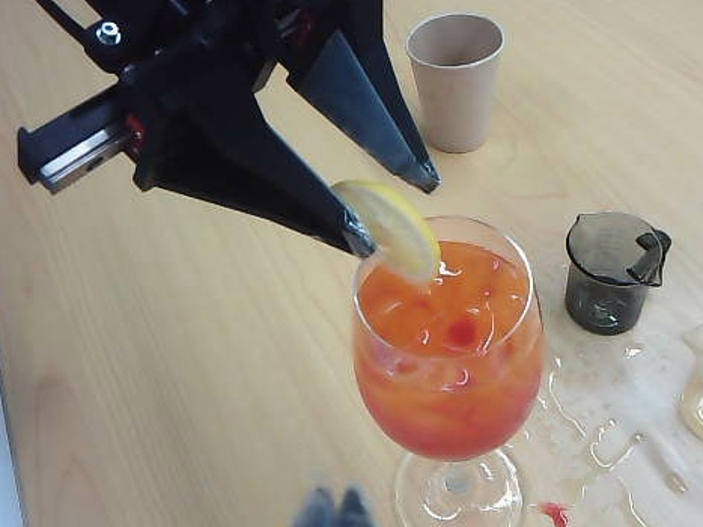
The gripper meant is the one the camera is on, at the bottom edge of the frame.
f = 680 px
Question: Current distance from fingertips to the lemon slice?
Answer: 157 mm.

